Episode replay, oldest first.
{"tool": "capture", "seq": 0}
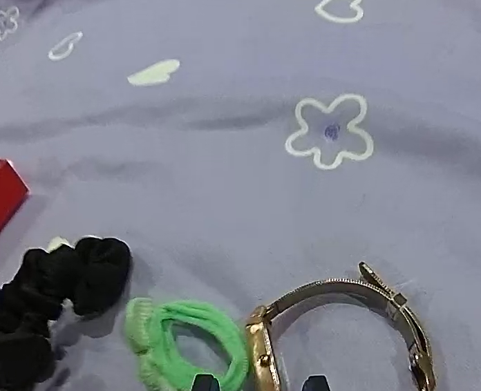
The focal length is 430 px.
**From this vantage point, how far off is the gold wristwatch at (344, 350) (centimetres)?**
13.4 cm

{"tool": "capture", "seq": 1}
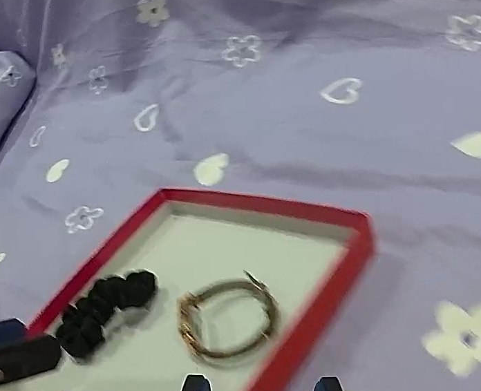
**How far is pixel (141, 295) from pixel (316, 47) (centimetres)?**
30.7 cm

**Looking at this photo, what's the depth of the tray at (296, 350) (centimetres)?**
20.4 cm

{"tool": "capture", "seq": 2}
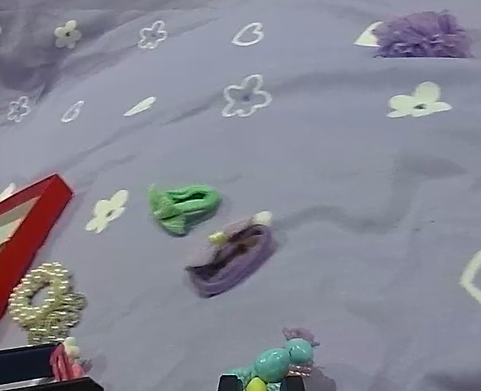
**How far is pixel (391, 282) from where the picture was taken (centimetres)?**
17.5 cm

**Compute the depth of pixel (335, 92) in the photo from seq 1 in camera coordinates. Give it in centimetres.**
38.4 cm

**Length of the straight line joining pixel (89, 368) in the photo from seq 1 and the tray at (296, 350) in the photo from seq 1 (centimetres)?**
16.3 cm

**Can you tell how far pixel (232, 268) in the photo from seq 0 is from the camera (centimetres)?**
16.9 cm

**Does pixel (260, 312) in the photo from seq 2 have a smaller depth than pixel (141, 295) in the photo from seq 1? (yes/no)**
Yes

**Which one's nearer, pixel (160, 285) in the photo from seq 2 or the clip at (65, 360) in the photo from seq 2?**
The clip at (65, 360) in the photo from seq 2

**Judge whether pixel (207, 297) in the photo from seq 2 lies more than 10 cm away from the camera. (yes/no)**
Yes

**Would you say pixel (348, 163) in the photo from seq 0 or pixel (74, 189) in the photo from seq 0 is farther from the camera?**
Pixel (74, 189) in the photo from seq 0

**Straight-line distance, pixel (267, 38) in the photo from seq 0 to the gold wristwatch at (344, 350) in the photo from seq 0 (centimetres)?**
22.0 cm

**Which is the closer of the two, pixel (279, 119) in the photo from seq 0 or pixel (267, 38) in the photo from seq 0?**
Pixel (279, 119) in the photo from seq 0

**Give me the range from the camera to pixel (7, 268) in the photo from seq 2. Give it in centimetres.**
31.6 cm

